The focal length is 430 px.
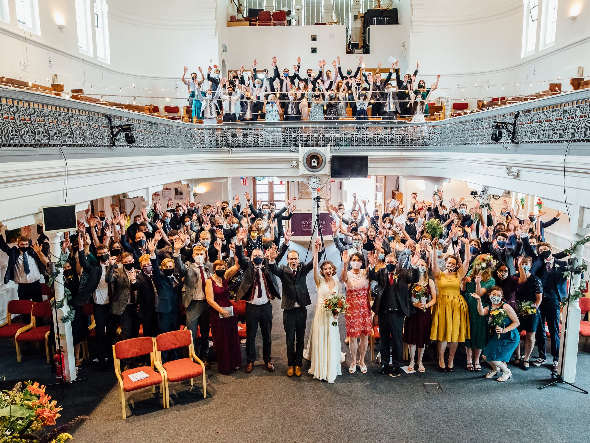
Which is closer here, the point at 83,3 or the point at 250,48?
the point at 83,3

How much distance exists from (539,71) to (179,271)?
564 inches

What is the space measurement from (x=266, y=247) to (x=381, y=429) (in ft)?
16.6

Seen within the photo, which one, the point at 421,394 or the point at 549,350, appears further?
the point at 549,350

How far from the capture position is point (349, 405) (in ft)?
19.1

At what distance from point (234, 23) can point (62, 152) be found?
1615 centimetres

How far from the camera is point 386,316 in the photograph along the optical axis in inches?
255

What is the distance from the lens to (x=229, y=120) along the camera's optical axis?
14.1 meters

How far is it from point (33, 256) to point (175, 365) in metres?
4.20

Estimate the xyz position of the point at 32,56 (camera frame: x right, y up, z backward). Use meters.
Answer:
(-7.31, 4.59, -12.12)

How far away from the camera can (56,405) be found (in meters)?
5.76

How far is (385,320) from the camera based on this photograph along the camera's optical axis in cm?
652

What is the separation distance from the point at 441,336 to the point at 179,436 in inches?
157

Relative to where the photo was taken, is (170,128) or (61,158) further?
(170,128)

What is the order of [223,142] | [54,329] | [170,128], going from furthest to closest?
[223,142] → [170,128] → [54,329]

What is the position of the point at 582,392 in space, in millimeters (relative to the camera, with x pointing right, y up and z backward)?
(4120, -2446, -5999)

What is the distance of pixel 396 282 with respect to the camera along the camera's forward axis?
6361 millimetres

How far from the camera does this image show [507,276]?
643cm

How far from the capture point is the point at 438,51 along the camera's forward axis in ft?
60.7

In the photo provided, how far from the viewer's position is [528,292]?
6.49 m

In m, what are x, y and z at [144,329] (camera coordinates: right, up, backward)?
(-2.35, -1.70, -6.77)

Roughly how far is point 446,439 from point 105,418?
14.1 ft

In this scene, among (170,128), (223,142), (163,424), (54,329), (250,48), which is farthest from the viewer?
(250,48)
